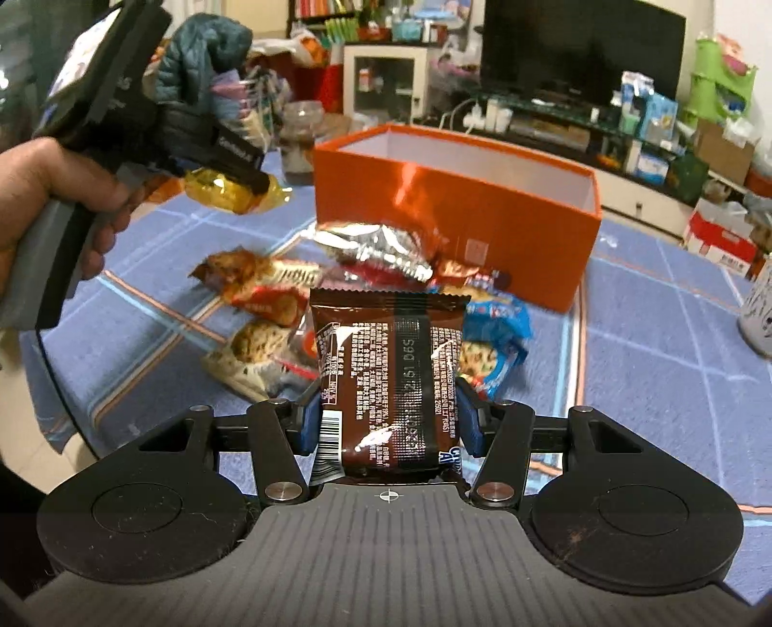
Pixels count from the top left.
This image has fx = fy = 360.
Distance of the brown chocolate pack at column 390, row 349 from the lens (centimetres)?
11.9 cm
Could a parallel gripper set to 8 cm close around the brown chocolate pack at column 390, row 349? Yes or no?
yes
